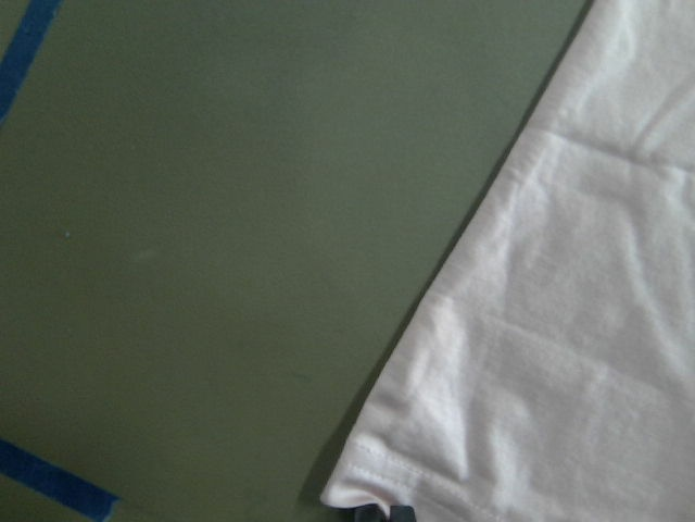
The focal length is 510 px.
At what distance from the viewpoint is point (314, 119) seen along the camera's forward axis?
16.8cm

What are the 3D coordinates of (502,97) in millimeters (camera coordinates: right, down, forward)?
(50, -55, 165)

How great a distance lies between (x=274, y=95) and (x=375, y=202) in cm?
4.9

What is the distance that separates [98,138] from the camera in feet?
0.559

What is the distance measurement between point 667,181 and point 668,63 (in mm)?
39

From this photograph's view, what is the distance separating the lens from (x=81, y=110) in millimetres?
171

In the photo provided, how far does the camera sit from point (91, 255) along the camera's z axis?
0.553ft

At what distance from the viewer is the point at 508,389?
16.1cm

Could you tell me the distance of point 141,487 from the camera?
16.5cm

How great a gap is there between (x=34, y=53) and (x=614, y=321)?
8.39 inches

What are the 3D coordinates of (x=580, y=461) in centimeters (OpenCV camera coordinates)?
(7.3, 6.2, 15.9)

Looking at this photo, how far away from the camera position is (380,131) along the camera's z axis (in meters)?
0.166

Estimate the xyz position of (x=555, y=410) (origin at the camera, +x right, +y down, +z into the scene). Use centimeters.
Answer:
(6.6, 4.7, 16.0)

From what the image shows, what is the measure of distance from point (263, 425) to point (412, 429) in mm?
48

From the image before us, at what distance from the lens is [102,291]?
168 millimetres

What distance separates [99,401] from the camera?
16.6 cm

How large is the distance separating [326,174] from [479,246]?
0.181 ft

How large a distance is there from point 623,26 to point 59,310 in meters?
0.208
